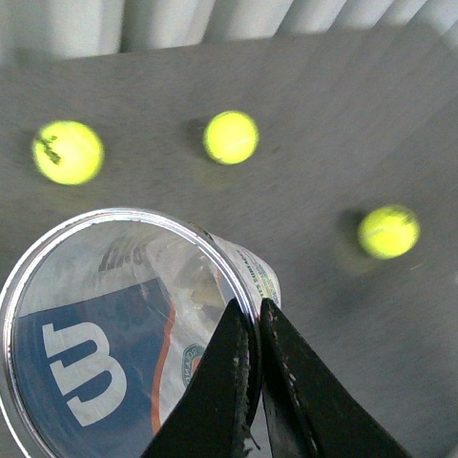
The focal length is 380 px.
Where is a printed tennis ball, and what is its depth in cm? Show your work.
Location: (67, 148)
Endpoints: (33, 153), (103, 153)
Size in pixels = 103 - 33 = 70 px
Actual size ~ 7.1 cm
Depth = focal length * actual size / size in pixels = 380 * 7.1 / 70 = 38.5 cm
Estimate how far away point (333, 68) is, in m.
0.67
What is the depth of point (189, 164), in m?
0.49
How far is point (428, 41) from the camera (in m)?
0.81
